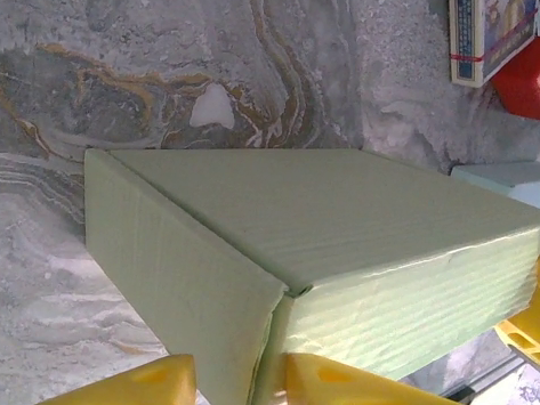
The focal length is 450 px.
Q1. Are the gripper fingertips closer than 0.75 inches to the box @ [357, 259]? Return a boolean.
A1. False

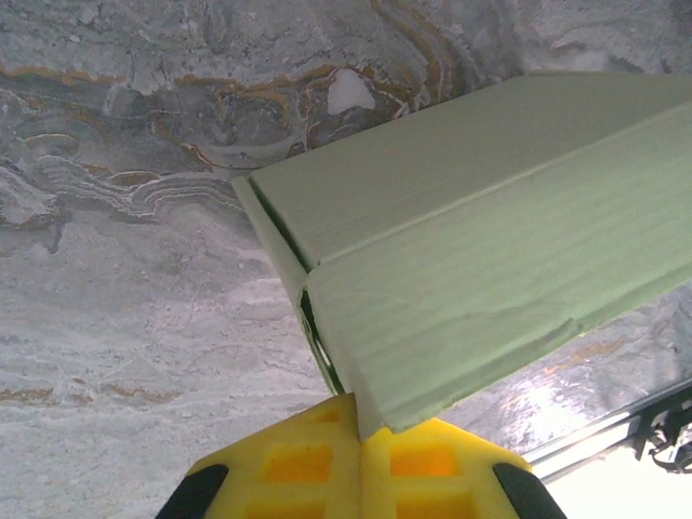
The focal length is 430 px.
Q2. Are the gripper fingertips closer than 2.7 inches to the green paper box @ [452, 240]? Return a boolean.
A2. True

